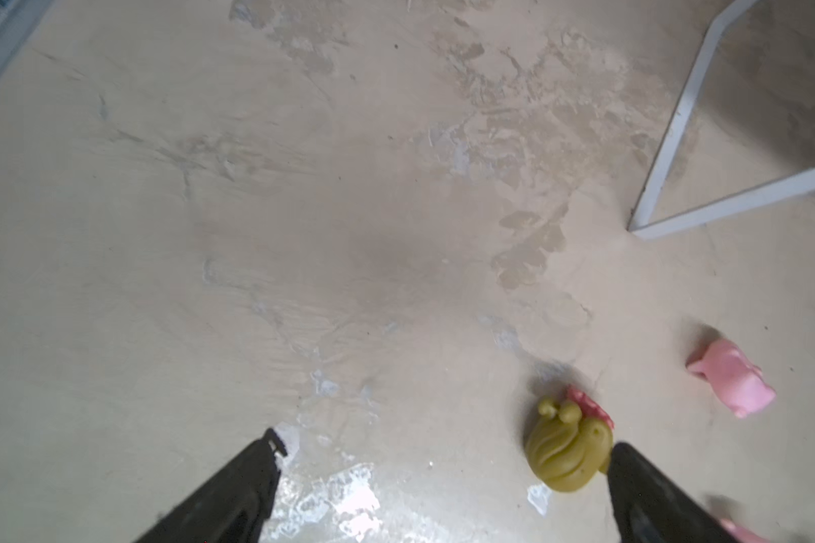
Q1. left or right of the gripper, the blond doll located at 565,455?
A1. right

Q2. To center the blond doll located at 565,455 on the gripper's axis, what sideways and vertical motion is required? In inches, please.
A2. right by 2.7 inches, down by 3.1 inches

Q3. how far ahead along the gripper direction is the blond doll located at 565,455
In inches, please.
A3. 2.4 inches

